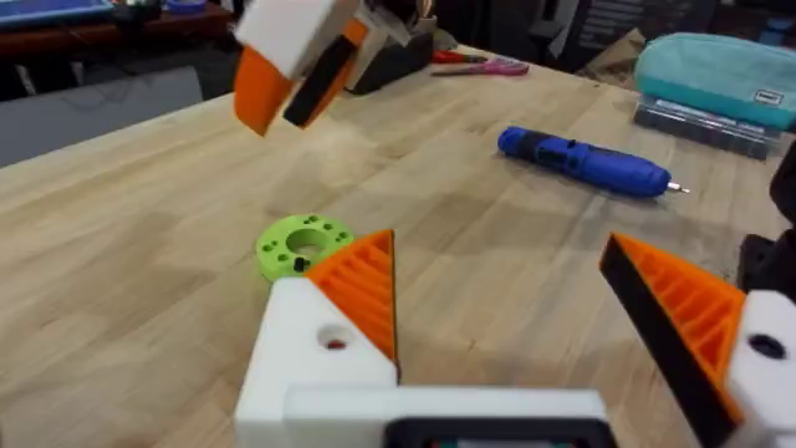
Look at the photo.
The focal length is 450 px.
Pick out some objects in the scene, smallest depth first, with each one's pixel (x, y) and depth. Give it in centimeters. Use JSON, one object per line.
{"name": "green plastic ring", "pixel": [292, 244], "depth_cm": 42.1}
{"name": "blue electric screwdriver", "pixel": [629, 174], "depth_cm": 52.1}
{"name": "teal pencil case", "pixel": [743, 80], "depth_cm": 65.3}
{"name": "clear plastic case", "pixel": [721, 132], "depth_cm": 65.8}
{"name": "pink scissors", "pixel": [496, 66], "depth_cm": 85.8}

